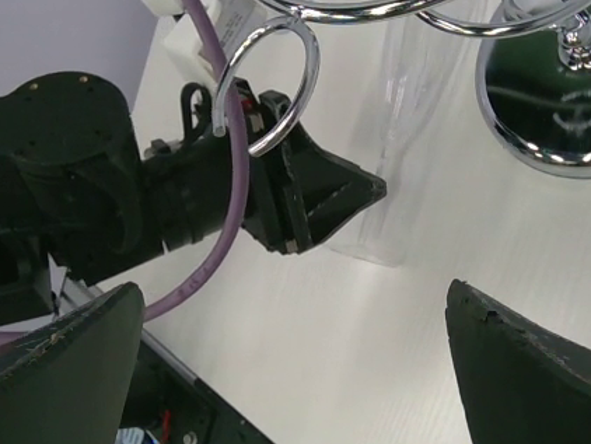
- more distant of the spot at pixel (560,55) / the spot at pixel (87,429): The spot at pixel (560,55).
- distance from camera to the spot at pixel (137,81): 31.6 inches.
- camera depth of the spot at pixel (269,226): 12.9 inches.
- point-to-point distance the spot at pixel (560,55)–the spot at pixel (482,220): 4.4 inches.
- the spot at pixel (482,220) distance to camera: 14.3 inches.
- the spot at pixel (546,100) camera range: 12.8 inches.
